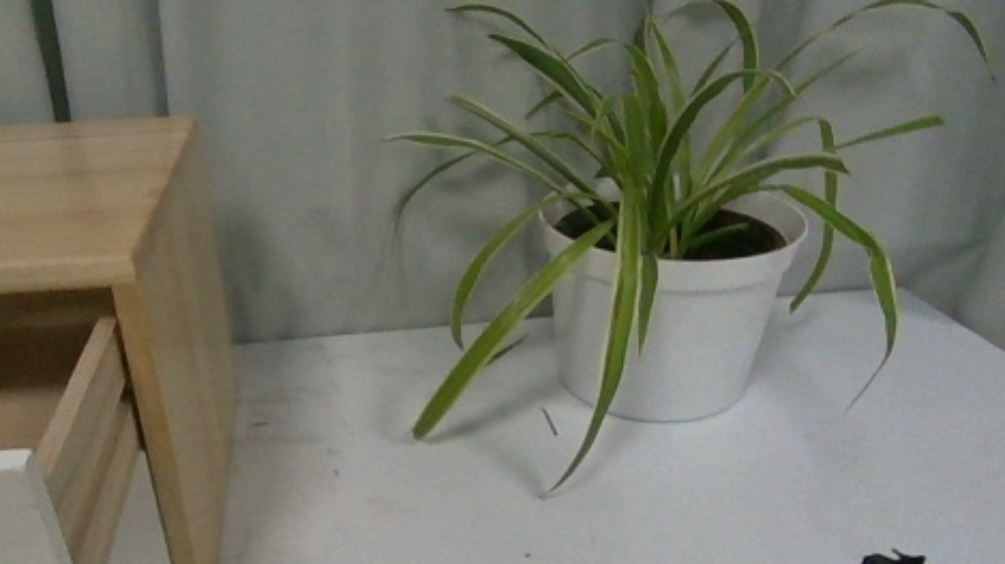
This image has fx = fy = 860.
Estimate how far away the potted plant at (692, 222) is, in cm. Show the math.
Physical size ≈ 29.3 cm
Edge pixels: (687, 6), (697, 417)
Size in pixels = √((697 − 687)² + (417 − 6)²) = 411 px
Depth = focal length × physical size ÷ size in pixels = 860 × 29.3 ÷ 411 = 61.3 cm
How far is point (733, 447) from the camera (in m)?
0.586
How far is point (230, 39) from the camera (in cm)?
59.4
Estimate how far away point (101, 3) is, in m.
0.570
